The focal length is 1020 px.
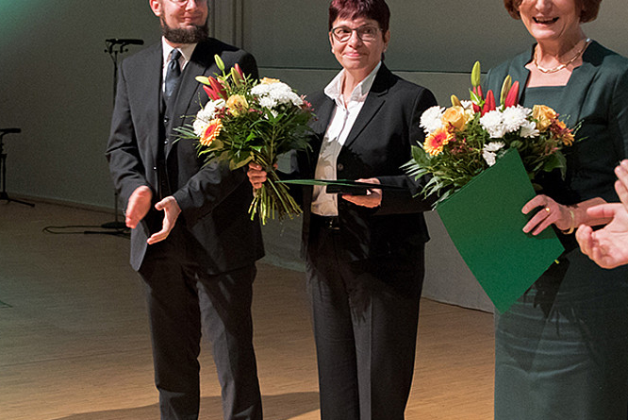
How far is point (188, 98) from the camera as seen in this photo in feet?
12.1

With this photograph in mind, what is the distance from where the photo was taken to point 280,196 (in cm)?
328

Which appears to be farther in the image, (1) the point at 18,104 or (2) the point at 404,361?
(1) the point at 18,104

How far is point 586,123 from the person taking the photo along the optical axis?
8.70 feet

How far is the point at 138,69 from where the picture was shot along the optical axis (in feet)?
12.5

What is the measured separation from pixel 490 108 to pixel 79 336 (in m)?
4.49

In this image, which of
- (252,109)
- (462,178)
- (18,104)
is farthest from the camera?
(18,104)

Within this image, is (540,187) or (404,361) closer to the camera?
(540,187)

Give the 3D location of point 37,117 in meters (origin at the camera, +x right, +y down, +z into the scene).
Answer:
(-3.66, -1.22, 13.52)

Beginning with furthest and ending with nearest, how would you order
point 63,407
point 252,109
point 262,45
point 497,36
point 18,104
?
point 18,104
point 262,45
point 497,36
point 63,407
point 252,109

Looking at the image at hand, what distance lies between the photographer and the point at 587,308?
8.79 feet

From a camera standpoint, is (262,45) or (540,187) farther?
(262,45)

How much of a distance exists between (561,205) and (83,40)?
10.9 meters

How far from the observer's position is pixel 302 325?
6969 millimetres

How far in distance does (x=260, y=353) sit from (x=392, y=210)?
10.9ft

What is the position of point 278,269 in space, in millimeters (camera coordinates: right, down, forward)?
(-318, 535, 9172)

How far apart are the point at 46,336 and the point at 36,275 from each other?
2.19m

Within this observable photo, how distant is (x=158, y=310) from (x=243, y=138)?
3.08ft

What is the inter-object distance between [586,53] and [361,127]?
0.78 meters

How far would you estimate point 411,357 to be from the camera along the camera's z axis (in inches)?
127

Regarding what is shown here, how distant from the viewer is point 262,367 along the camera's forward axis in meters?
5.91

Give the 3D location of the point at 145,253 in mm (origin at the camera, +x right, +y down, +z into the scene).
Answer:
(-617, 159, 3743)

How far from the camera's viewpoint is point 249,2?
411 inches
